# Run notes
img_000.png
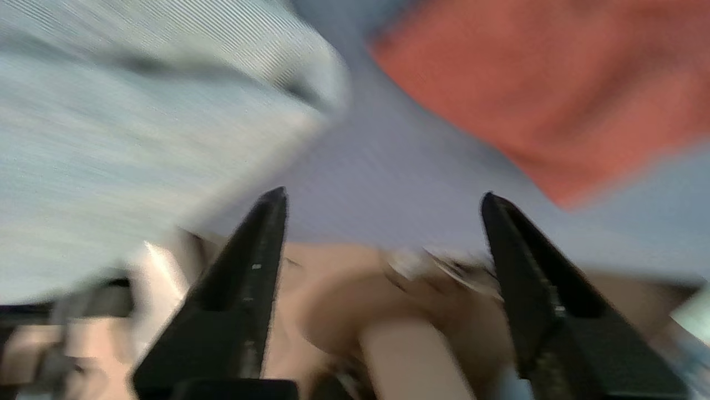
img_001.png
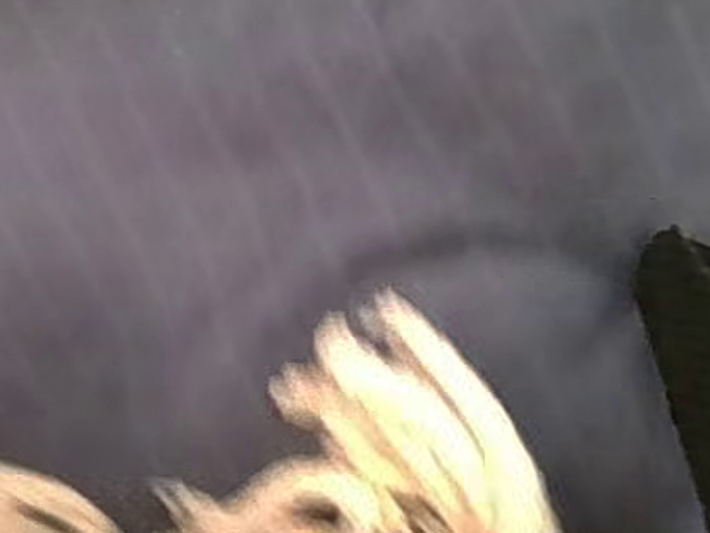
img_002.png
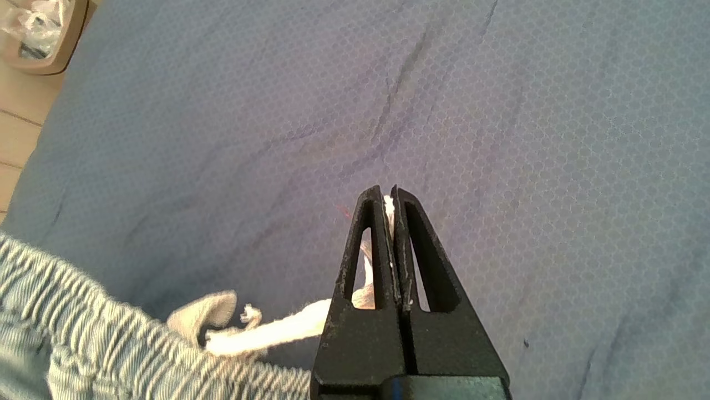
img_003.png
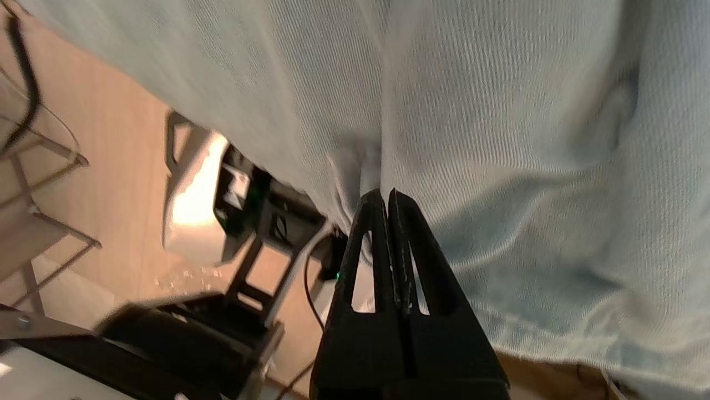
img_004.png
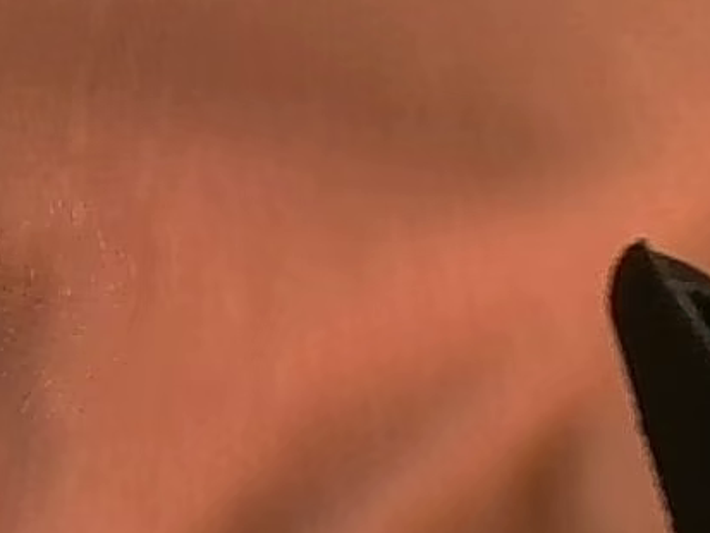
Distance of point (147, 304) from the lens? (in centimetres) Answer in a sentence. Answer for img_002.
Point (147, 304) is at a depth of 31.4 centimetres.

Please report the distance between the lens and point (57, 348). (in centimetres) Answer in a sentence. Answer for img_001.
Measured from the camera, point (57, 348) is 15.4 centimetres away.

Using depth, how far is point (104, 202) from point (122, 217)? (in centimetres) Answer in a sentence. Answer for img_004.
The Euclidean distance from point (104, 202) to point (122, 217) measures 0.3 centimetres.

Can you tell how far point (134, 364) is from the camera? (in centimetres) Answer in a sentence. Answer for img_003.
Point (134, 364) appears at a camera distance of 31.0 centimetres.

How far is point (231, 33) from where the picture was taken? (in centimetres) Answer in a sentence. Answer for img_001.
Seen from the camera, point (231, 33) lies at a depth of 14.3 centimetres.

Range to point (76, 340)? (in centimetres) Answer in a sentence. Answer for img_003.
The camera depth at point (76, 340) is 31.0 centimetres.

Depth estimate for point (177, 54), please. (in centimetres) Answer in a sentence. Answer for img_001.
The distance between the lens and point (177, 54) is 14.5 centimetres.

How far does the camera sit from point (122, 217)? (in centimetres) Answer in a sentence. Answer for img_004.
From the lens, point (122, 217) is about 15.3 centimetres away.

